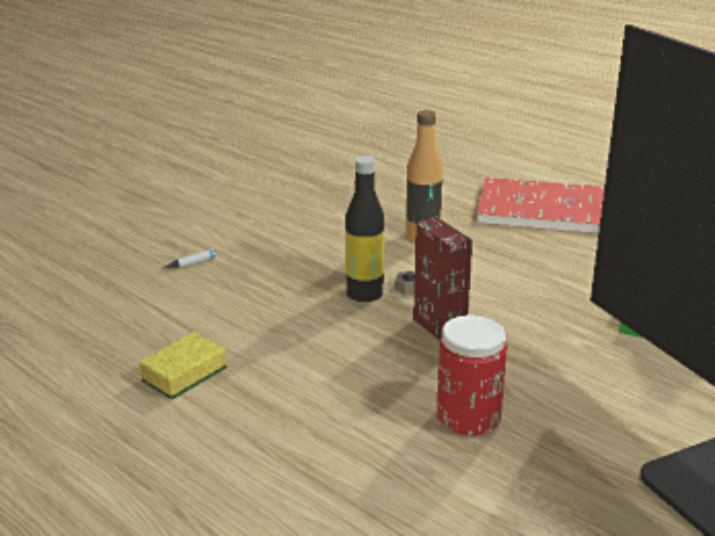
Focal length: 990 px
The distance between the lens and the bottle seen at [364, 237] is 1.52 m.
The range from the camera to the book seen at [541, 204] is 1.84 m.
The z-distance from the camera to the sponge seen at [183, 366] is 1.36 m.
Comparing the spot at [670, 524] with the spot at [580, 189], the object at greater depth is the spot at [580, 189].
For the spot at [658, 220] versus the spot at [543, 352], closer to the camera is the spot at [658, 220].
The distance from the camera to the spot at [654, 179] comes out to 1.19 m.
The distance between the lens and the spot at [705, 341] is 1.19 m.
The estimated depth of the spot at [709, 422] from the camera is 1.32 m.
